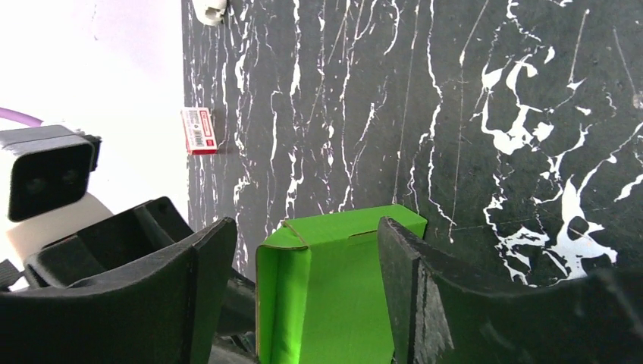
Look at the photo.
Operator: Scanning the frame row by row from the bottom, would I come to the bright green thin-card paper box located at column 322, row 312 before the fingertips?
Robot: Yes.
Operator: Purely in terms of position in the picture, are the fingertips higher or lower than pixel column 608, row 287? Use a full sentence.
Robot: The fingertips are higher in the picture.
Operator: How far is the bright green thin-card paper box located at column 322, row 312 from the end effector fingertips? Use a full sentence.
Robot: The separation between the fingertips and the bright green thin-card paper box located at column 322, row 312 measures 2 in.
